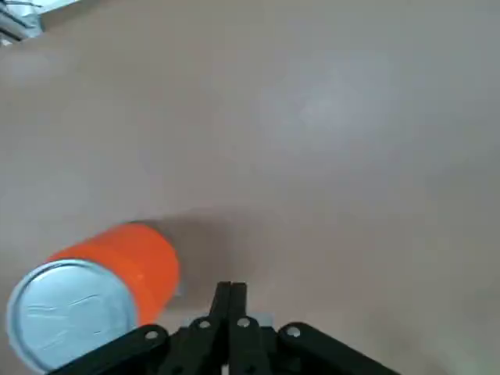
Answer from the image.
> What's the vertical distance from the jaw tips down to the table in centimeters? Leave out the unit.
42.2
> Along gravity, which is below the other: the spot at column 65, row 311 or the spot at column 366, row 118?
spot at column 366, row 118
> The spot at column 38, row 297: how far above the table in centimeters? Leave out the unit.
21.2
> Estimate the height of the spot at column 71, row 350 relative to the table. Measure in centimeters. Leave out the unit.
21.4
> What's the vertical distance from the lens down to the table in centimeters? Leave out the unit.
57.3
